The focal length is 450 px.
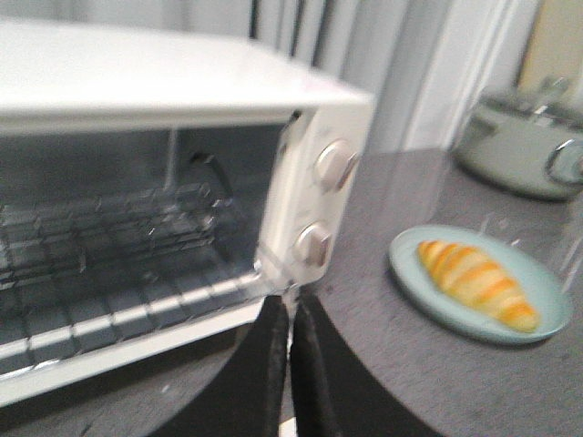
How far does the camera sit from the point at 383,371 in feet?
1.270

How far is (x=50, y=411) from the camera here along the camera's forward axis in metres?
0.306

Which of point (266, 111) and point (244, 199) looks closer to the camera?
point (266, 111)

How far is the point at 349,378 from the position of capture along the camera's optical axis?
0.249 feet

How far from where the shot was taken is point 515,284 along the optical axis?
1.582 feet

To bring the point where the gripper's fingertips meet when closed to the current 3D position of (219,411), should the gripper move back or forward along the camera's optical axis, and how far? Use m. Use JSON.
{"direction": "back", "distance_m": 0.051}

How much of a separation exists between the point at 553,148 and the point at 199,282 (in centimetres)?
67.4

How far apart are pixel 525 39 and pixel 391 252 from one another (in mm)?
762

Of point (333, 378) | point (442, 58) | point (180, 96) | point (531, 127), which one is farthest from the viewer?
point (442, 58)

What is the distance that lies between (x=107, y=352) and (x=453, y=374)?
288 mm

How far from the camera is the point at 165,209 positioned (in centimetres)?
47.0

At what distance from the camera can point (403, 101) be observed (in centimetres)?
89.0

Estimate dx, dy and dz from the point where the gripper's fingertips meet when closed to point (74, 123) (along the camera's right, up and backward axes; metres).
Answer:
(-0.118, 0.075, -0.129)

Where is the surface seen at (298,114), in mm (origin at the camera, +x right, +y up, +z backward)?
(5, 64, -331)

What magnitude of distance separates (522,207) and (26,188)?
735 mm

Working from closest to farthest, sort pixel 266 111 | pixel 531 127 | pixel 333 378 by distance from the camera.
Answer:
pixel 333 378 < pixel 266 111 < pixel 531 127

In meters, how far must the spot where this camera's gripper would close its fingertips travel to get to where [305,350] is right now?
0.030

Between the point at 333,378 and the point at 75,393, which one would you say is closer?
the point at 333,378

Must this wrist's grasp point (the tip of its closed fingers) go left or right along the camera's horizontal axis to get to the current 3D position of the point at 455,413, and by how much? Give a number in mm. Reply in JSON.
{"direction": "right", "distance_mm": 131}

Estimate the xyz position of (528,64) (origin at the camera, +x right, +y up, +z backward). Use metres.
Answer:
(0.543, 0.312, -1.039)

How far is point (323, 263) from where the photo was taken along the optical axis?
402mm

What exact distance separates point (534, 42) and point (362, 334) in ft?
2.935

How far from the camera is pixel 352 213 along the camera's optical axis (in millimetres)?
644

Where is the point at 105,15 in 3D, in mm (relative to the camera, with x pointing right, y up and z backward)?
(-213, 210, -516)

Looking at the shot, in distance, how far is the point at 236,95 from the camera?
29.8cm

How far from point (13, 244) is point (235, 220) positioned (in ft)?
0.617

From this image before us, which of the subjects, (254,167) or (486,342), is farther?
(486,342)
